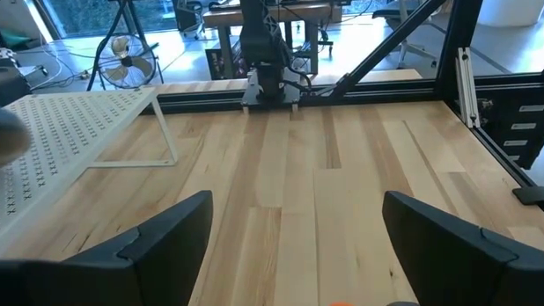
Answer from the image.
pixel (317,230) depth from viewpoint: 35.2 cm.
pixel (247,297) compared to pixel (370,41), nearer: Pixel (247,297).
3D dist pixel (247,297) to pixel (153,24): 456.4 cm.
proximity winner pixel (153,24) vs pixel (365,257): Pixel (365,257).
